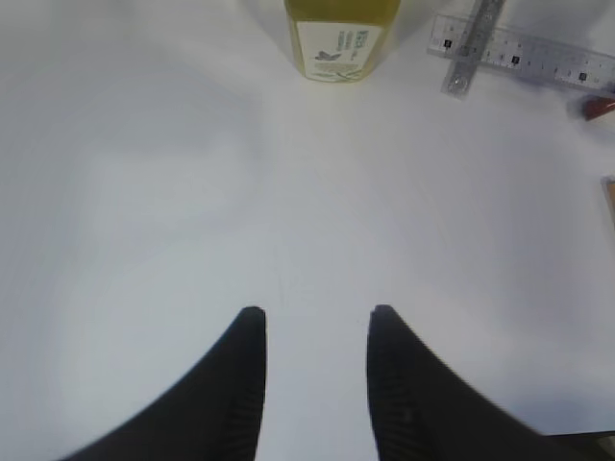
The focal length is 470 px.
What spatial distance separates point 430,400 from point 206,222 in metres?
0.308

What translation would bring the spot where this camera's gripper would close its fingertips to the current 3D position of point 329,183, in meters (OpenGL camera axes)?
(0.015, 0.056, -0.245)

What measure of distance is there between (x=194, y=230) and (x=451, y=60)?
23.4cm

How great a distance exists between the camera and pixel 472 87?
359 mm

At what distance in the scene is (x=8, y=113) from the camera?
1.202 ft

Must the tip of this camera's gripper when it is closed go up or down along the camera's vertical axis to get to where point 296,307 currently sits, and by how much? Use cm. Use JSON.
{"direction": "down", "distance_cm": 4.1}

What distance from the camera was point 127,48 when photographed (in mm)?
363

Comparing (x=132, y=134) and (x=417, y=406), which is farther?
(x=132, y=134)

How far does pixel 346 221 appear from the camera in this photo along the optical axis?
36.6 cm

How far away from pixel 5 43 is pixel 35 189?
11.3cm

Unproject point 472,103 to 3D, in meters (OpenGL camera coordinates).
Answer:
(0.125, 0.085, -0.360)

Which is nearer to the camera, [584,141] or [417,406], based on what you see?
[417,406]

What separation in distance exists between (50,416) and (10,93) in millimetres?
254

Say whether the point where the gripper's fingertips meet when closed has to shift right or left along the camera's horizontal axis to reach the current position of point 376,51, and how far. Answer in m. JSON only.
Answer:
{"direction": "right", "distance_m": 0.041}

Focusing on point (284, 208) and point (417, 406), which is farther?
point (284, 208)

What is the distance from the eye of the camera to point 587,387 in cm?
36.8

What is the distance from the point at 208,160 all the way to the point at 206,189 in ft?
0.073

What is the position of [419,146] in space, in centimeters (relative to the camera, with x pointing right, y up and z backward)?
(8.6, 5.2, -36.2)

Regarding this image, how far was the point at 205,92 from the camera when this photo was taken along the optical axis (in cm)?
36.3

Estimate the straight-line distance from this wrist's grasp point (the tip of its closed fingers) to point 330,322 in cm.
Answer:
25.6

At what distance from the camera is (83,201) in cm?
36.9

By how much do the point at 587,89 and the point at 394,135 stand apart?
14.7cm

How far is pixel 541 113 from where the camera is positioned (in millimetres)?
359

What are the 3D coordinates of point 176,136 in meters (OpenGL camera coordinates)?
(-0.101, 0.060, -0.366)

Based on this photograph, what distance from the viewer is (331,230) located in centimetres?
36.7
